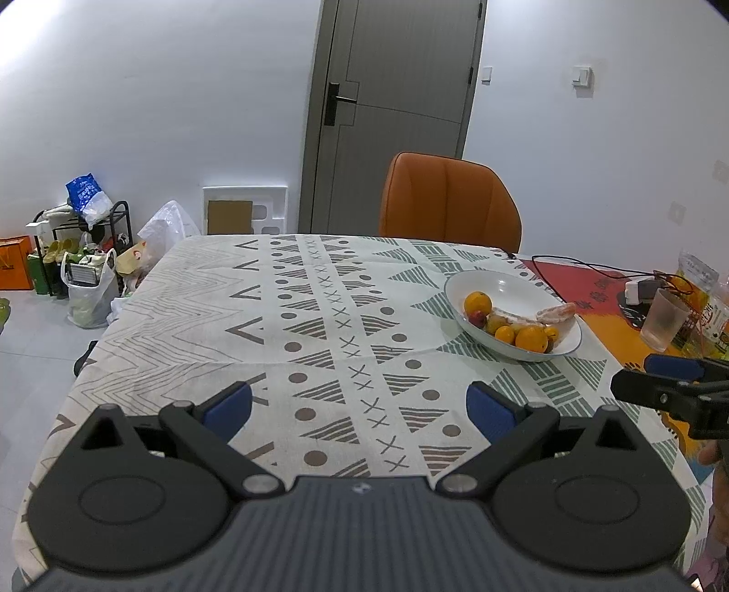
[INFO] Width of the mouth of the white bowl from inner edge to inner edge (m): 0.19
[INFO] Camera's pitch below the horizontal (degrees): 31
